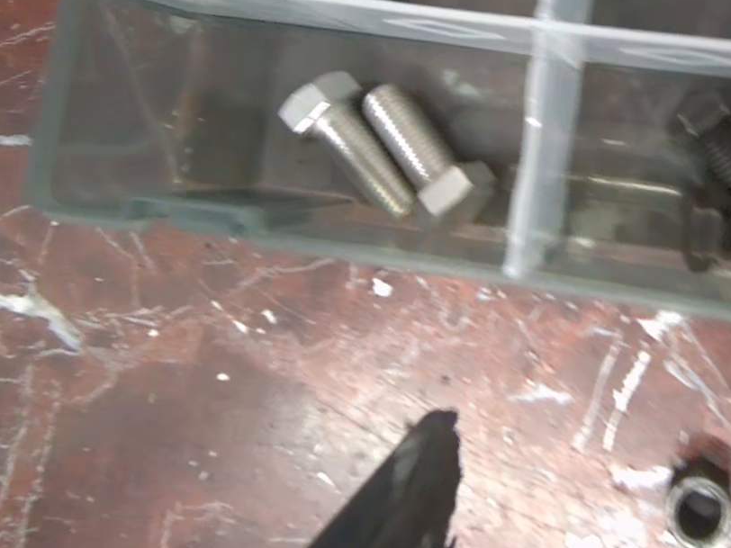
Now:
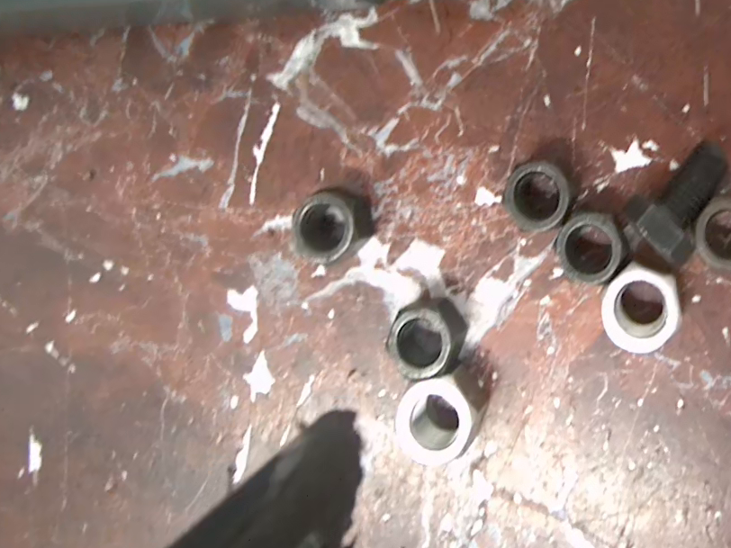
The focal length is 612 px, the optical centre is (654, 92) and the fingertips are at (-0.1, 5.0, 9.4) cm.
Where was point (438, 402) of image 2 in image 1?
out of view
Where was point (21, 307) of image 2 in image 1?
[353, 499]
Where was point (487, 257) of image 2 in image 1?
out of view
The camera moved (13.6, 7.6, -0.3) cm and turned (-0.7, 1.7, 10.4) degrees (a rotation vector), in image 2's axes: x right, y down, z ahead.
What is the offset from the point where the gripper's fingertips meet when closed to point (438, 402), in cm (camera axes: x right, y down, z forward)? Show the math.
Match in image 1: out of view, so can't triangulate
Depth: about 19.8 cm
Right of the camera: about -7.0 cm
Down from the camera: about 9.4 cm
Offset = (right, down, depth) - fingertips = (-7.0, 9.4, 19.8) - (-0.1, 5.0, 9.4) = (-6.9, 4.4, 10.4) cm
Between the fingers? no
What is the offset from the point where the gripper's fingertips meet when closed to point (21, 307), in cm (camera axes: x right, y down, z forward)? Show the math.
Match in image 1: (353, 499)
Lens distortion: small
Without the rotation = (353, 499) rotated by (0.7, -1.7, -10.4) degrees = (412, 543)
Disparity in x = 412 - 21 = 391 px
Pixels from centre = 412 - 654 = -242 px
Depth = (focal length * move right - pixels from centre * move ahead) / disparity = (612 * 13.6 - (-242) * (-0.3)) / 391 = (8323.2 - 72.6) / 391 = 8250.6 / 391 = 21.1 cm
Right of the camera: about -21.9 cm
Down from the camera: about 7.0 cm
Offset = (right, down, depth) - fingertips = (-21.9, 7.0, 21.1) - (-0.1, 5.0, 9.4) = (-21.8, 2.0, 11.7) cm
Between the fingers? no
